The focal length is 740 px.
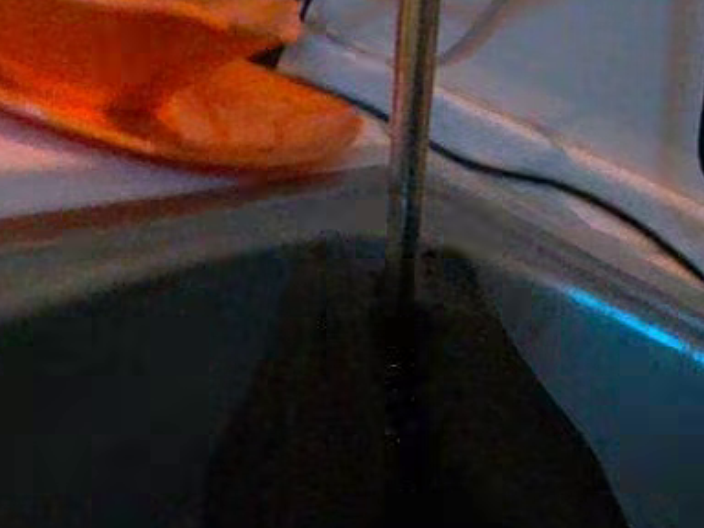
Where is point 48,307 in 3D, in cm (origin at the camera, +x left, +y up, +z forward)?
(8.2, -1.2, 19.7)

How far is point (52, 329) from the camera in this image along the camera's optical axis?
0.20 m

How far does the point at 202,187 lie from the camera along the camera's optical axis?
0.29 meters

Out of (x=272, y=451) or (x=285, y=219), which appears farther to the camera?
(x=285, y=219)

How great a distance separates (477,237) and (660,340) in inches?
3.63

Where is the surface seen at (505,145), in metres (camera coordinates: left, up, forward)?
(-0.092, 0.071, 0.444)

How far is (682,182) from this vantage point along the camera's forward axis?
408mm

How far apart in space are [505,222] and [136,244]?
206 mm

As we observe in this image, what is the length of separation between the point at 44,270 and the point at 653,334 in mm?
254

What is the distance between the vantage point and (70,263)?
0.691ft

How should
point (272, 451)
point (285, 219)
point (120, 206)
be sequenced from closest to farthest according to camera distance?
point (272, 451) → point (120, 206) → point (285, 219)

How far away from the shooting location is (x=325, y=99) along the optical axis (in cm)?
39.9

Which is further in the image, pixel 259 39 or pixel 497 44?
pixel 497 44

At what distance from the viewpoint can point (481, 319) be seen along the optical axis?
0.08 m

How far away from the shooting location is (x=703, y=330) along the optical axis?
33.8 centimetres

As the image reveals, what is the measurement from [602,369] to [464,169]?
15.4 cm

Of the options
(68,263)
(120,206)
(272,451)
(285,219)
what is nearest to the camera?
(272,451)

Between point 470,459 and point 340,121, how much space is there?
0.33 meters

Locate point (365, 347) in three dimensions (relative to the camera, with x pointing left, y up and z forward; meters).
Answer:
(-0.001, -0.008, 0.073)

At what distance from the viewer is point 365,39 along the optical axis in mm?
485

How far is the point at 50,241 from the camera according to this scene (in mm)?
216

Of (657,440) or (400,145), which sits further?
(657,440)

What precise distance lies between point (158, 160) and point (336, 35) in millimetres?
246
